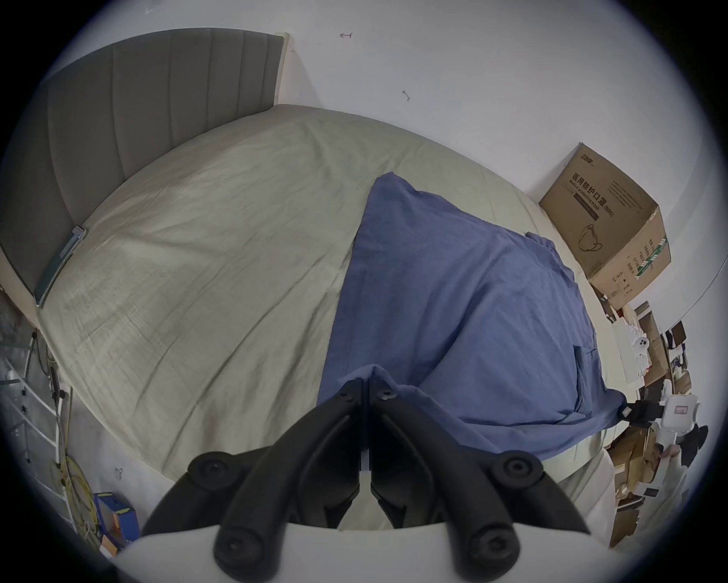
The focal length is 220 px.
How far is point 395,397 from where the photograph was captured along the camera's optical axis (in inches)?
3.33

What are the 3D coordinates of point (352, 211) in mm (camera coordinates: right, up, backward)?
(-17, 117, -297)

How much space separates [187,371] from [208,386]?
0.024m

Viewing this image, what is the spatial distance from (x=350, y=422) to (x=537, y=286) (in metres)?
0.437

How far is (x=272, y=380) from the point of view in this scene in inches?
5.93

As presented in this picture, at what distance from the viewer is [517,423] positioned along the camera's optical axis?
17.1cm

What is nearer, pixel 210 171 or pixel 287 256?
pixel 287 256

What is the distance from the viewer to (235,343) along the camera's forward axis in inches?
6.17

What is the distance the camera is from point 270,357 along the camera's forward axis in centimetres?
16.0

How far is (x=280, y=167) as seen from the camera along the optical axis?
326mm

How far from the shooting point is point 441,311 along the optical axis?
0.231 metres

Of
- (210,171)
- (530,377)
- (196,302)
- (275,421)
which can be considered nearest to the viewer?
(275,421)

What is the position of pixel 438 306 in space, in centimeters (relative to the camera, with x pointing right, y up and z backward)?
(8.3, -1.6, -23.4)

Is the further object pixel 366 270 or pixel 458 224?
pixel 458 224

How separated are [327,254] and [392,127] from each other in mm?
860

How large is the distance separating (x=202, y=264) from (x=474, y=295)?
1.085 feet

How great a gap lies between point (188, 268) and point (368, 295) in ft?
0.646

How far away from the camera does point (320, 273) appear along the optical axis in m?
0.221

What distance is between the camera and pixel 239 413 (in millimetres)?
128

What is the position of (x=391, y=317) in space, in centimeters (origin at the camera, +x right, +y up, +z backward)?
(2.6, -2.5, -21.0)

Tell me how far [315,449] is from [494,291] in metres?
0.307

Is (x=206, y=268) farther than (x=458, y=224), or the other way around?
(x=458, y=224)

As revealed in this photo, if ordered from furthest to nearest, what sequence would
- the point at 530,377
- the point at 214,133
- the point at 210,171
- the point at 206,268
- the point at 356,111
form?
1. the point at 356,111
2. the point at 214,133
3. the point at 210,171
4. the point at 530,377
5. the point at 206,268
